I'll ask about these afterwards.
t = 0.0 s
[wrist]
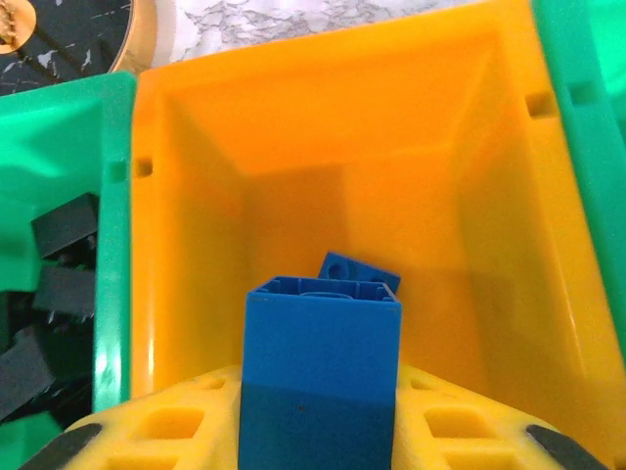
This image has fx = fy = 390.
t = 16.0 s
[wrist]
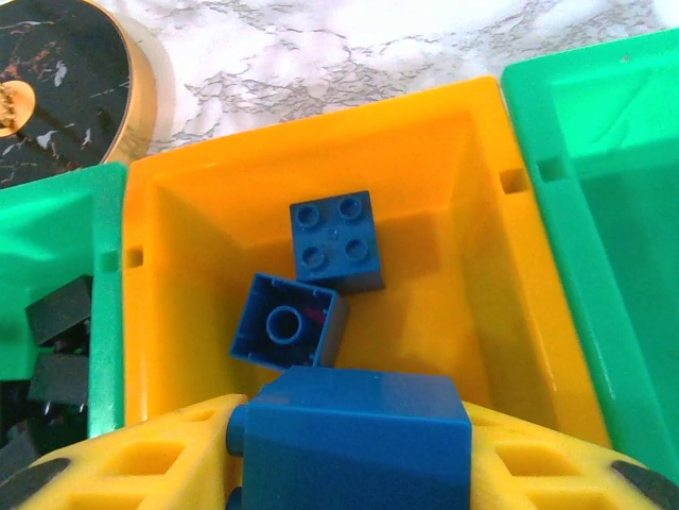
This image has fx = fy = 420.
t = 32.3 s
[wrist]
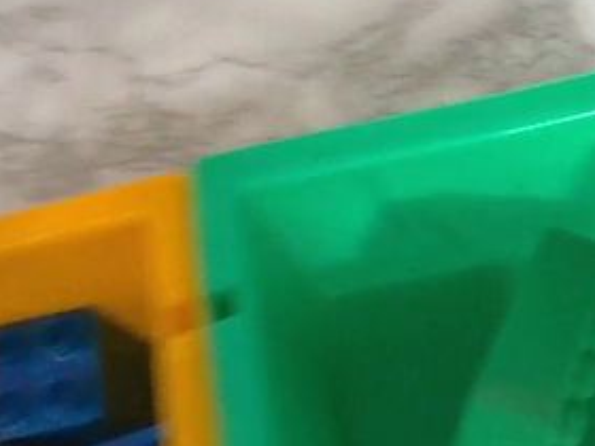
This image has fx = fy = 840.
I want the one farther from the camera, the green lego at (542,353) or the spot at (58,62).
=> The more distant is the spot at (58,62).
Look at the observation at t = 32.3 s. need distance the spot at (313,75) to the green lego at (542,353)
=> Best guess: 139 millimeters.
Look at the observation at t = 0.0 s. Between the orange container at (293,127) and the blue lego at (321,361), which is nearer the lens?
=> The blue lego is closest.
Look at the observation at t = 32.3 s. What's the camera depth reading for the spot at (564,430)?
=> Roughly 174 millimeters from the viewpoint.
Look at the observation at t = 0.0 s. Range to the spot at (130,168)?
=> About 115 millimeters.
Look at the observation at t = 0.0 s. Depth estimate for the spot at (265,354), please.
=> About 75 millimeters from the camera.
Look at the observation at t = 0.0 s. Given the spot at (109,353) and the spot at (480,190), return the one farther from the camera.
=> The spot at (480,190), it's more distant.
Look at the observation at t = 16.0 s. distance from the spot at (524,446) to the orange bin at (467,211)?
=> That's roughly 96 millimeters.
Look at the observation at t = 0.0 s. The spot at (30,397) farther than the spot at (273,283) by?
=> Roughly 36 millimeters.
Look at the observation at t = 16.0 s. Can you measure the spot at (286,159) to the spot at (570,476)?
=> About 109 millimeters.
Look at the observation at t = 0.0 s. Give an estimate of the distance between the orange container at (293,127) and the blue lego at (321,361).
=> They're about 98 millimeters apart.
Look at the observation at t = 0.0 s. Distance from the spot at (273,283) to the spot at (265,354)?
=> About 22 millimeters, straight-line.
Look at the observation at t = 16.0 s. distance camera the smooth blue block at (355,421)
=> The smooth blue block at (355,421) sits about 67 millimeters away.
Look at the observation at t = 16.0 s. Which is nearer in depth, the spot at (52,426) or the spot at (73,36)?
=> Looks like the spot at (52,426).
